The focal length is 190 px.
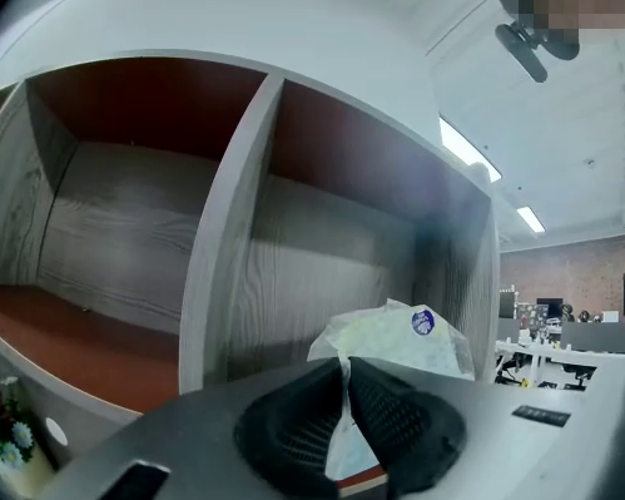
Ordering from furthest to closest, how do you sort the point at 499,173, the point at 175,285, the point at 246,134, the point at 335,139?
the point at 499,173
the point at 175,285
the point at 335,139
the point at 246,134

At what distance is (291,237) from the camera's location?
0.746ft

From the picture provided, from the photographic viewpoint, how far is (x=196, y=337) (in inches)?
2.91

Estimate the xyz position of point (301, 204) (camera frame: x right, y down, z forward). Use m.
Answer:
(-0.015, -0.057, 0.237)

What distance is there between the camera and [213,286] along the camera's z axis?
0.279ft

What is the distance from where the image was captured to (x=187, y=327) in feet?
0.241

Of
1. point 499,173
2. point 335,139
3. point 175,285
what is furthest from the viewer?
point 499,173

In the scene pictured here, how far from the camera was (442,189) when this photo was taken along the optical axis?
0.603 ft

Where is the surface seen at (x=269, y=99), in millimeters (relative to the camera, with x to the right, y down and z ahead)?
(-29, -92, 101)

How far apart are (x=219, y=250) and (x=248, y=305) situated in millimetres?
134

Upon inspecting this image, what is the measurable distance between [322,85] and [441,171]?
0.450 ft

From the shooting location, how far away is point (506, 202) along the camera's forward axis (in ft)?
6.763

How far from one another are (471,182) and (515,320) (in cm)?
236.2

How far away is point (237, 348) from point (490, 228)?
0.324 meters

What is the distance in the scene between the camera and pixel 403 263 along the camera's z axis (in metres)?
0.266

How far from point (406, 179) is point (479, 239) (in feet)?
0.389

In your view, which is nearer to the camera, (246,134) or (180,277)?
(246,134)

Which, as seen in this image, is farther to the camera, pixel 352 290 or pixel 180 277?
pixel 352 290

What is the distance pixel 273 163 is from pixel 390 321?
198mm

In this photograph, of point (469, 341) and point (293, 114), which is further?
point (469, 341)

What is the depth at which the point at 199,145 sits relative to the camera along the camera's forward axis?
0.641 feet

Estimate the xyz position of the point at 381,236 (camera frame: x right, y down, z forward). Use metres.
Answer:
(0.100, -0.021, 0.262)

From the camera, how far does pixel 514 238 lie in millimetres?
2844
